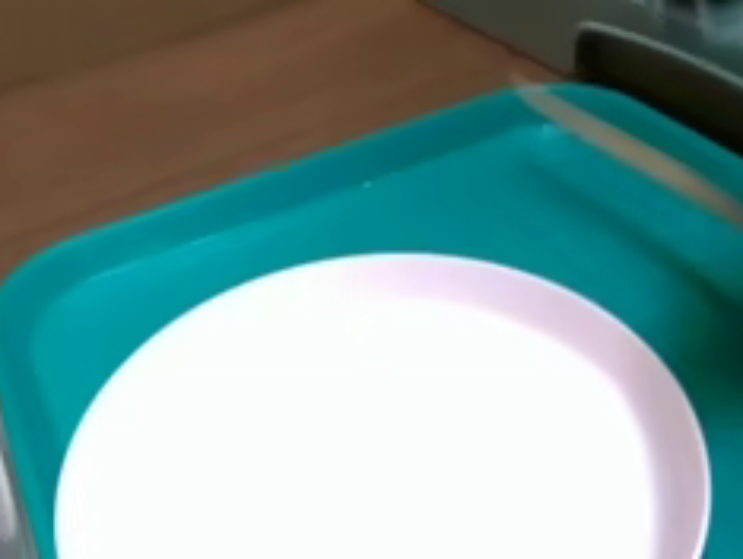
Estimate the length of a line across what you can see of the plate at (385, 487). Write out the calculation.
Real size: about 18.4 cm
Edges: (61, 479), (709, 479)
Size in the image = 709 - 61 = 648 px
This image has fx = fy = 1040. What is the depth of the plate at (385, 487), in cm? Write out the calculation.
Distance from the camera = focal length * real size / size in the image = 1040 * 18.4 / 648 = 29.5 cm
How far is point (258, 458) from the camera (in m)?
0.325
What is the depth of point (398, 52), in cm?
59.2
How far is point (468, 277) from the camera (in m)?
0.372
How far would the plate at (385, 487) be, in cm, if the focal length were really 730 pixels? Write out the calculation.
Distance from the camera = focal length * real size / size in the image = 730 * 18.4 / 648 = 20.7 cm
